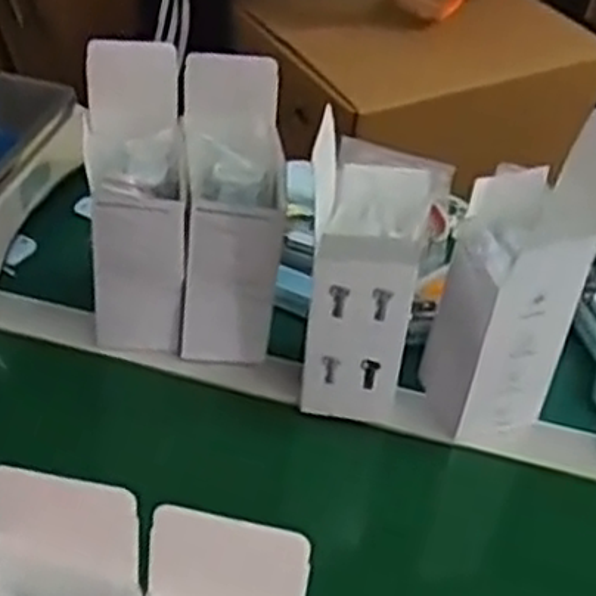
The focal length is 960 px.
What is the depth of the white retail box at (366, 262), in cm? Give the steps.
Opposite edges: (386, 147), (318, 414)
Physical span ≈ 20.4 cm
Span in the image = √((386 - 318)² + (414 - 147)²) = 276 px
Distance from the camera = focal length × physical span / span in the image = 960 × 20.4 / 276 = 71.0 cm
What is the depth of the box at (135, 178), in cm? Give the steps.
Opposite edges: (127, 40), (146, 351)
Physical span ≈ 24.8 cm
Span in the image = √((146 - 127)² + (351 - 40)²) = 312 px
Distance from the camera = focal length × physical span / span in the image = 960 × 24.8 / 312 = 76.3 cm
